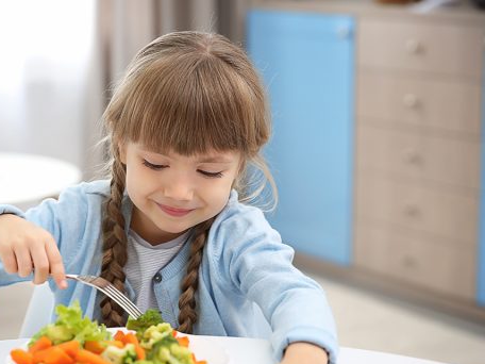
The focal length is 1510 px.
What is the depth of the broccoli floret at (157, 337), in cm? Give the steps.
Endpoints: (140, 345), (173, 329)
Real span ≈ 2.9 cm
Span in the image = √((173 − 140)² + (345 − 329)²) = 37 px
Depth = focal length × real span / span in the image = 1510 × 2.9 / 37 = 118.4 cm
